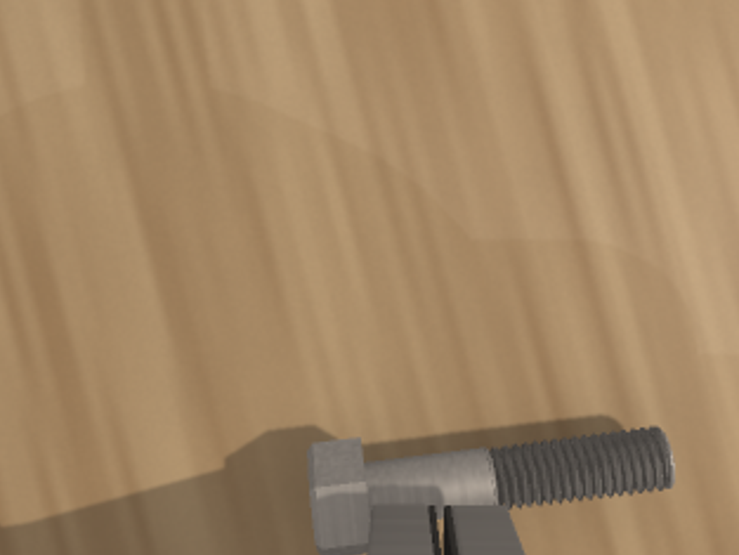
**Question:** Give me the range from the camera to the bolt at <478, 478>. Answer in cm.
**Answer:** About 11.6 cm.

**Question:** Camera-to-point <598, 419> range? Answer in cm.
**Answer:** I'd say 12.7 cm.

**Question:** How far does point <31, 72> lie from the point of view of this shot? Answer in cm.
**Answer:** Estimated at 11.9 cm.

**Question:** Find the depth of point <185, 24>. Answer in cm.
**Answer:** It's about 11.9 cm away.

